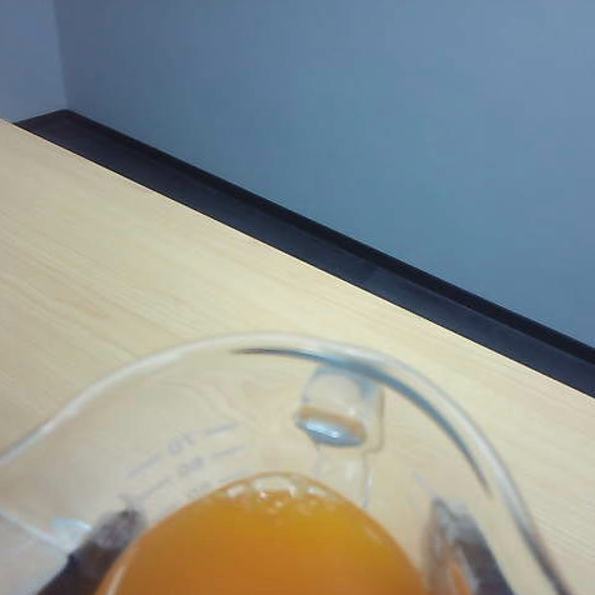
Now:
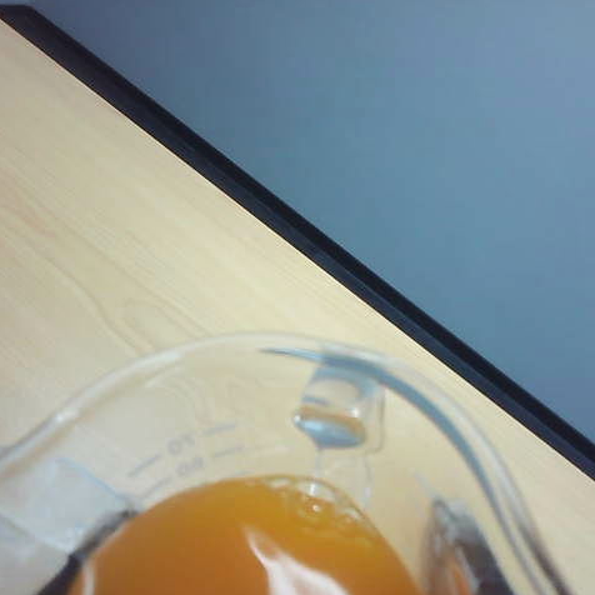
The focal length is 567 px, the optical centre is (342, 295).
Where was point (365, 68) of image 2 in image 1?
[379, 82]
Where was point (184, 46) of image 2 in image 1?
[208, 109]
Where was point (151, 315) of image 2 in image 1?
[208, 365]
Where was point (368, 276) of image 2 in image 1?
[430, 281]
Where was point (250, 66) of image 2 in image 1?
[271, 111]
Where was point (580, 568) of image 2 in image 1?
out of view
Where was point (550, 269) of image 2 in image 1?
out of view
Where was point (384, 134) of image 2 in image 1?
[412, 139]
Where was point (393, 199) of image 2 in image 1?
[436, 200]
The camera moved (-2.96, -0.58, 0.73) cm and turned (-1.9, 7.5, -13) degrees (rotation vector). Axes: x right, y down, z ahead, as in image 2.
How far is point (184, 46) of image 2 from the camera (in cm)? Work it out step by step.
Match in image 1: (208, 109)
Lens distortion: small
Corrected for the turn = (208, 109) rotated by (1.9, -7.5, 13) degrees = (176, 46)
Parallax in x = 176 − 184 = -8 px, too small to triangulate
Depth by eye ≈ 180.5 cm
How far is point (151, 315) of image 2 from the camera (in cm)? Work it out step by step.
Match in image 1: (208, 365)
Lens distortion: small
Corrected for the turn = (208, 365) rotated by (1.9, -7.5, 13) degrees = (117, 307)
Parallax in x = 117 − 151 = -34 px
Pixels from centre = 117 − 342 = -225 px
Depth = (focal length × move right − pixels from centre × move ahead) / parallax = (567 × (-2.96) − (-225) × 0.73) / (-34) = (-1678.32 − (-164.25)) / (-34) = -1514.07 / (-34) = 44.5 cm
